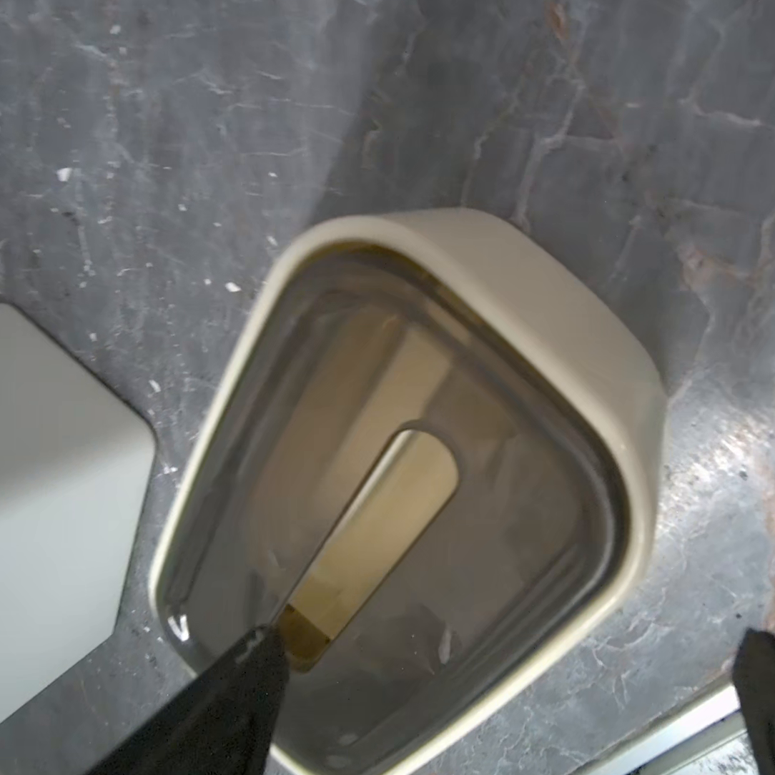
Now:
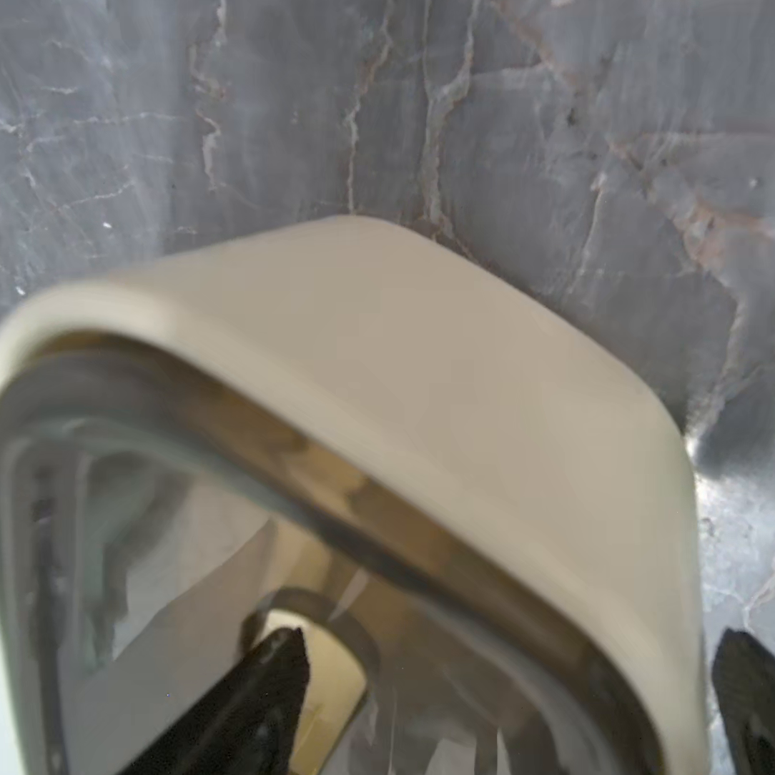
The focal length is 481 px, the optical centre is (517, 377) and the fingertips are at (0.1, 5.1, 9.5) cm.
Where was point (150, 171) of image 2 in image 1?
[320, 144]
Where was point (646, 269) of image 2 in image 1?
[655, 283]
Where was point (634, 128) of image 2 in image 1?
[663, 192]
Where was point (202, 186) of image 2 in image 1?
[356, 164]
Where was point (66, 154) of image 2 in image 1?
[258, 118]
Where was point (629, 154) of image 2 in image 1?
[657, 207]
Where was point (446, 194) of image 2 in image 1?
[532, 207]
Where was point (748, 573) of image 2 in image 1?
[689, 511]
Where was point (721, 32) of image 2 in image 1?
[725, 147]
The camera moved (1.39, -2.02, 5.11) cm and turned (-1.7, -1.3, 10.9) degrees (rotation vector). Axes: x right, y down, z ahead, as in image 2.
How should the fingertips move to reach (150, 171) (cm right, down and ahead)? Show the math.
In image 1: (320, 144)
Lens distortion: small
Without the rotation = (320, 144) rotated by (1.7, 1.3, -10.9) degrees = (288, 170)
Parallax in x = 288 - 150 = 138 px
Pixels from centre = 288 - 517 = -229 px
Depth = (focal length * move right - pixels from centre * move ahead) / parallax = (481 * 1.39 - (-229) * 5.11) / 138 = (668.59 - (-1170.19)) / 138 = 1838.78 / 138 = 13.3 cm
Right of the camera: about -10.1 cm
Down from the camera: about -5.3 cm
From the fingertips = (right, down, depth) - fingertips = (-10.1, -5.3, 13.3) - (0.1, 5.1, 9.5) = (-10.2, -10.4, 3.8) cm
Between the fingers? no
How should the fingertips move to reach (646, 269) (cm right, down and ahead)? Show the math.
In image 1: (655, 283)
Lens distortion: small
Without the rotation = (655, 283) rotated by (1.7, 1.3, -10.9) degrees = (646, 242)
Parallax in y = 242 - 269 = -27 px
Pixels from centre = 242 - 377 = -135 px
Depth = (focal length * move down - pixels from centre * move ahead) / parallax = (481 * (-2.02) - (-135) * 5.11) / (-27) = (-971.62 - (-689.85)) / (-27) = -281.77 / (-27) = 10.4 cm
Right of the camera = (x - centre x) * depth / focal length = (646 - 517) * 10.4 / 481 = 2.8 cm
Down from the camera = (y - centre y) * depth / focal length = (269 - 377) * 10.4 / 481 = -2.3 cm
From the fingertips = (right, down, depth) - fingertips = (2.8, -2.3, 10.4) - (0.1, 5.1, 9.5) = (2.7, -7.4, 0.9) cm
Between the fingers? no
